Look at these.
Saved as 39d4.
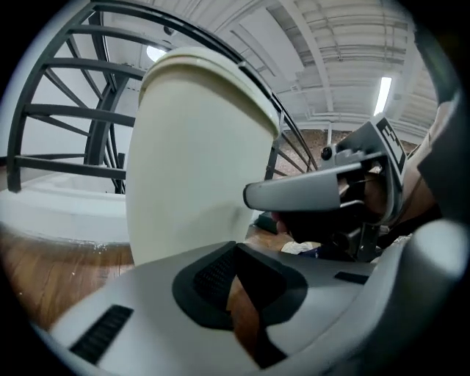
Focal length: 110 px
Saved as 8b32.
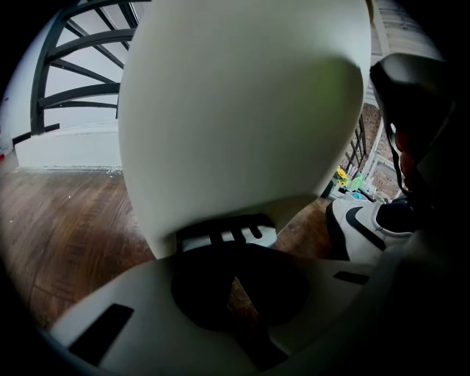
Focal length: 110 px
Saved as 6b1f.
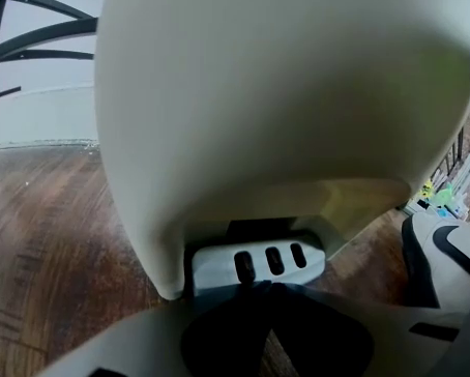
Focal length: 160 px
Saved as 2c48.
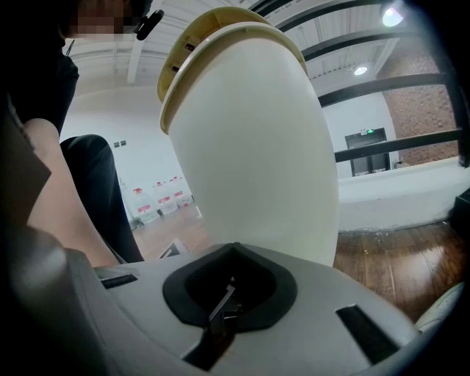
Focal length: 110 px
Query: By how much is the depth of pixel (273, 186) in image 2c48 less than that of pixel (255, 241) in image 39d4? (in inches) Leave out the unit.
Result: 17
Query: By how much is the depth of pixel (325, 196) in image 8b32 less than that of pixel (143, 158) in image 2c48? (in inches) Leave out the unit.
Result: 51
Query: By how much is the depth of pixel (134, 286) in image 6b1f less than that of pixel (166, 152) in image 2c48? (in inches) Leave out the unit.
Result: 78
